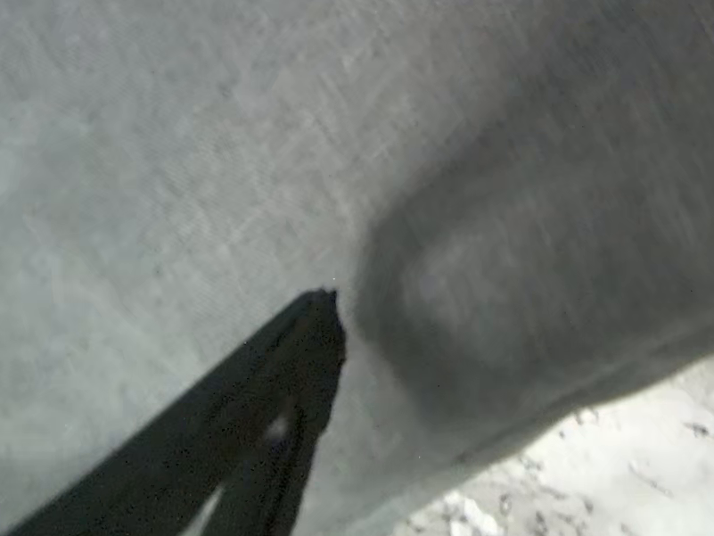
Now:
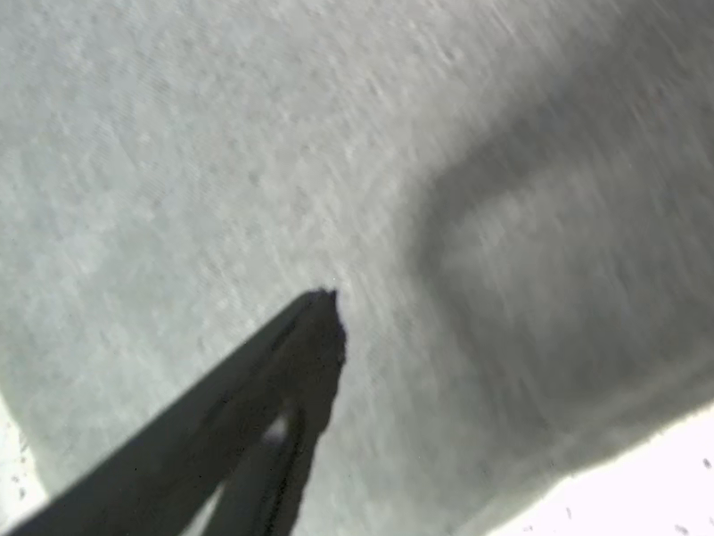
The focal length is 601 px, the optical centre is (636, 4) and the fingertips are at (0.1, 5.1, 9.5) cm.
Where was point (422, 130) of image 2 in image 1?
[444, 40]
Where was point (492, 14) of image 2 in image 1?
out of view
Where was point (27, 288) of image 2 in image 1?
out of view
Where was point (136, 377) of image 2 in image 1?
[73, 307]
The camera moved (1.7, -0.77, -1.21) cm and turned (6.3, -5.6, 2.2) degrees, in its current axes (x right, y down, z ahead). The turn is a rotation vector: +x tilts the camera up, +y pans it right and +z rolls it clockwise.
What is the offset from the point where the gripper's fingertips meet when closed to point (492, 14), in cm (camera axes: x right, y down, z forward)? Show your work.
In image 1: out of view, so can't triangulate
Depth by eye ≈ 10.7 cm
Right of the camera = (x - centre x) * depth / focal length = (492 - 636) * 10.7 / 601 = -2.6 cm
Down from the camera = (y - centre y) * depth / focal length = (14 - 4) * 10.7 / 601 = 0.2 cm
Offset = (right, down, depth) - fingertips = (-2.6, 0.2, 10.7) - (0.1, 5.1, 9.5) = (-2.7, -4.9, 1.2) cm
If I closed now, would that point be between the fingertips? no
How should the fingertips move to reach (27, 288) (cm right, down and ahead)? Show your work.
In image 1: out of view, so can't triangulate
Depth by eye ≈ 16.2 cm
Right of the camera ≈ -16.5 cm
Down from the camera ≈ 7.2 cm
Offset = (right, down, depth) - fingertips = (-16.5, 7.2, 16.2) - (0.1, 5.1, 9.5) = (-16.6, 2.1, 6.7) cm
If I closed now, would that point be between the fingertips? no
